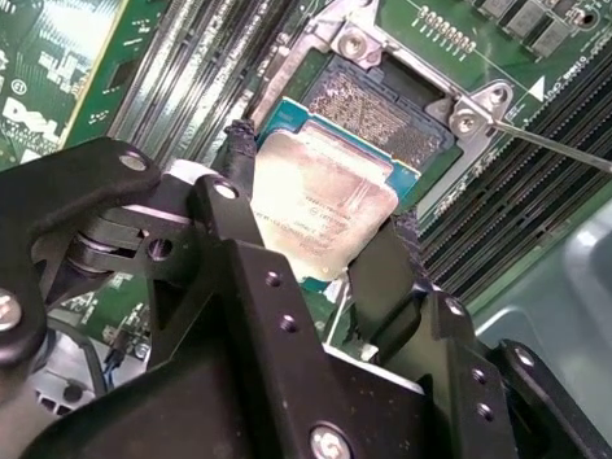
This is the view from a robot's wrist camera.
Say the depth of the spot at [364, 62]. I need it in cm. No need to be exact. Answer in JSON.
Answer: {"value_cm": 17}
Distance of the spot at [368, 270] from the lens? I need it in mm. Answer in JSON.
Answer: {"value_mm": 151}
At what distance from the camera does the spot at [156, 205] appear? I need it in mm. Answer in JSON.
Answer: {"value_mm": 102}
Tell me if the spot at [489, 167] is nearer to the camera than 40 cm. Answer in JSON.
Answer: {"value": true}
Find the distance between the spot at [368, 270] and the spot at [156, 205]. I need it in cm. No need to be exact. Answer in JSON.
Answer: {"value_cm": 7}
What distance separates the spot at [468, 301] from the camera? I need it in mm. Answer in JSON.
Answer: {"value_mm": 221}
